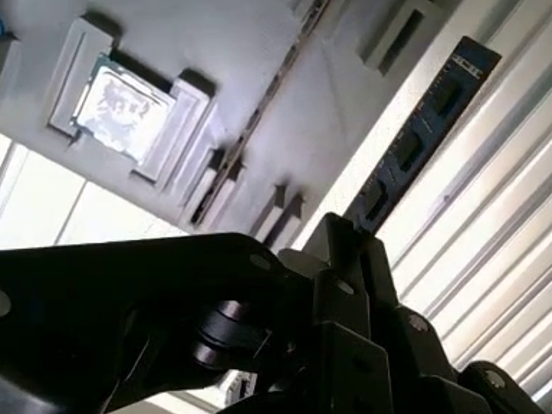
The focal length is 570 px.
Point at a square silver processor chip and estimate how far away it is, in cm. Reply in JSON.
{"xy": [122, 111], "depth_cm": 25.9}
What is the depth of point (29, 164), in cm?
29.0
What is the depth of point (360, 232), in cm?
15.7
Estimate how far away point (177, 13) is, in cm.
24.9
